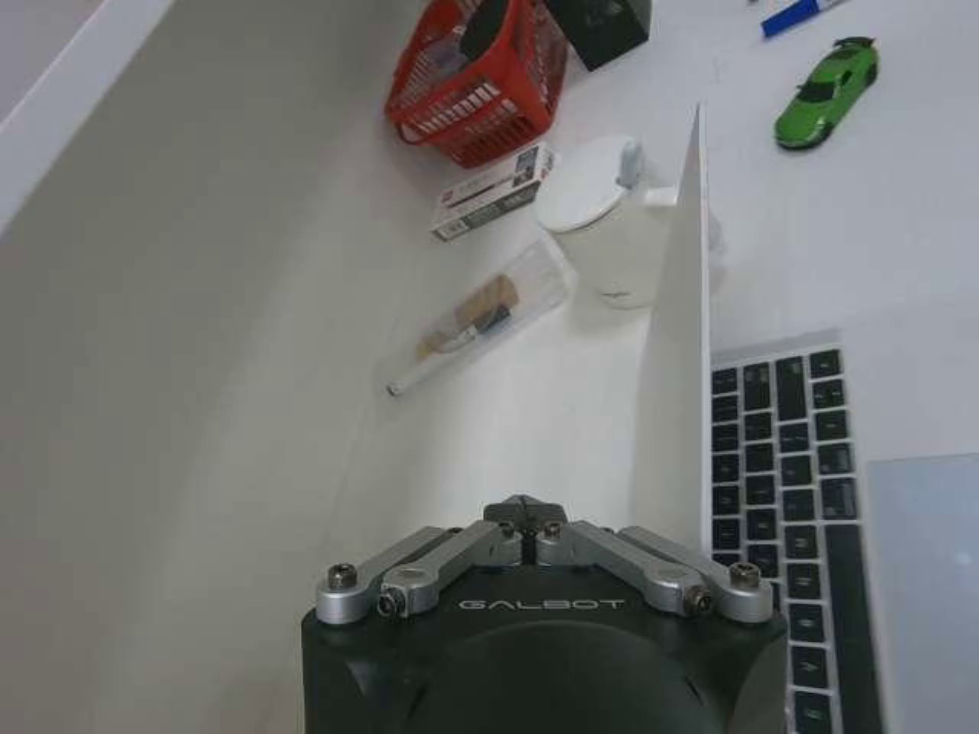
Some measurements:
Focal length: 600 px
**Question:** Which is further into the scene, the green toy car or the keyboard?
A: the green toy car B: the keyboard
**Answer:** A

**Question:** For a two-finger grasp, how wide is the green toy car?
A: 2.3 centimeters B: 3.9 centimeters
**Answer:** B

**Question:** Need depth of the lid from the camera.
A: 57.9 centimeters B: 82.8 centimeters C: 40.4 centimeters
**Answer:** C

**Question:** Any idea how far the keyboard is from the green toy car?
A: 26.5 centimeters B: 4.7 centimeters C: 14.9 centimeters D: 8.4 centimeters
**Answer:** A

